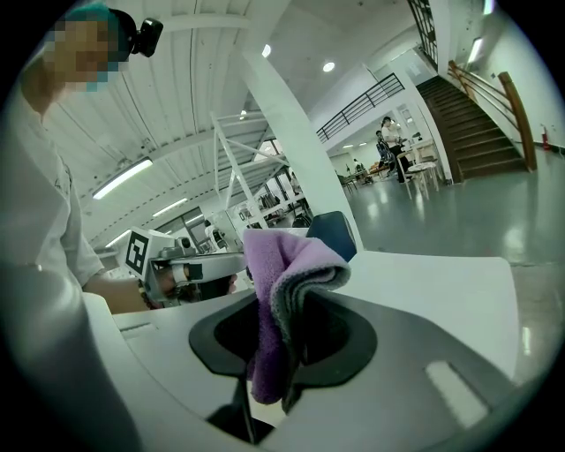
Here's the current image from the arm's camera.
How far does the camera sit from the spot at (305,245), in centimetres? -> 11.0 cm
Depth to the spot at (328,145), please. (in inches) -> 206.0 in
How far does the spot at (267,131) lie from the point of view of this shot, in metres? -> 1.310 m
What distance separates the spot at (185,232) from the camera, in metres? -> 4.242 m
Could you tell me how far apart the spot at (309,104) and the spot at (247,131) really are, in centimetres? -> 512.9 cm
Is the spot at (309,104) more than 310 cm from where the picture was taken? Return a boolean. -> true
